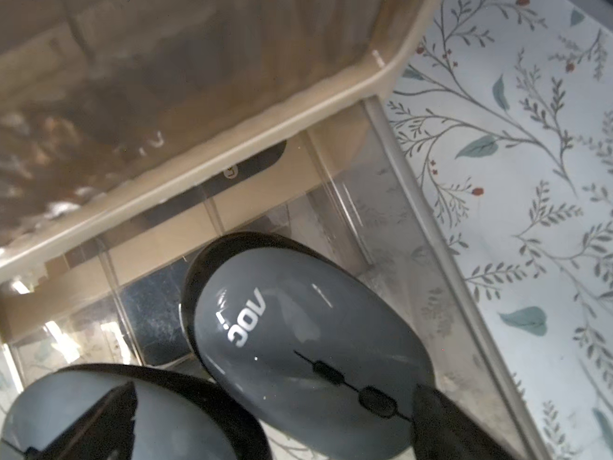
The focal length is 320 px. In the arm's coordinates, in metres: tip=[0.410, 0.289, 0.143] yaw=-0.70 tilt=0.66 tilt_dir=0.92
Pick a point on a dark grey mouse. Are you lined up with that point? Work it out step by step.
Dark grey mouse: at (202, 457)
Spot straight below the gripper: (280, 392)
Gap right in the image ≈ -0.027 m
Gap up in the image ≈ -0.021 m
Image right, in the arm's axes = (cos(yaw), sin(yaw)) = (cos(-0.70), sin(-0.70)) = (0.765, -0.644)
Image up, in the arm's axes = (-sin(yaw), cos(yaw)) = (0.644, 0.765)
Move = gap right · image right + gap up · image up = -0.027 · (0.765, -0.644) + (-0.021) · (0.644, 0.765) = (-0.034, 0.001) m
New position = tip + move = (0.410, 0.289) + (-0.034, 0.001) = (0.376, 0.290) m
Length of the move = √((-0.034)² + 0.001²) = 0.034 m
Lined up (within 0.02 m)? 0.034 ≥ 0.02, so no
